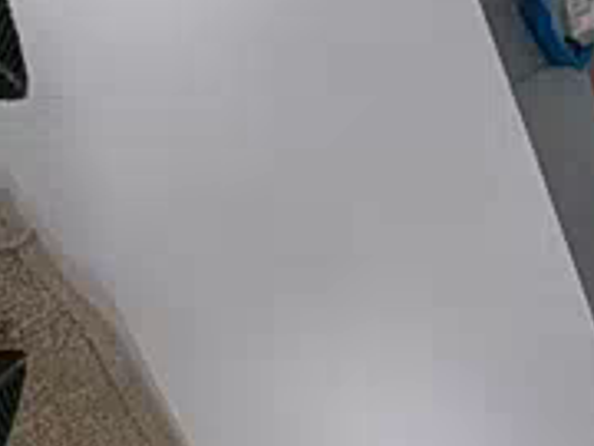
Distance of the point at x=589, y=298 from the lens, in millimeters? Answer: 1839 millimeters
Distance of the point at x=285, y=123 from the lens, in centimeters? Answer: 27.7 centimeters
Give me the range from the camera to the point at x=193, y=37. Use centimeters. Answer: 25.5 centimeters
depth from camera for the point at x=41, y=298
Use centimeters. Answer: 21.7 centimeters
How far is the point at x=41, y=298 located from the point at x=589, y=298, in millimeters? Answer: 1829 millimeters
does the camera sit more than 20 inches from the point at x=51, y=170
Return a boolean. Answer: false
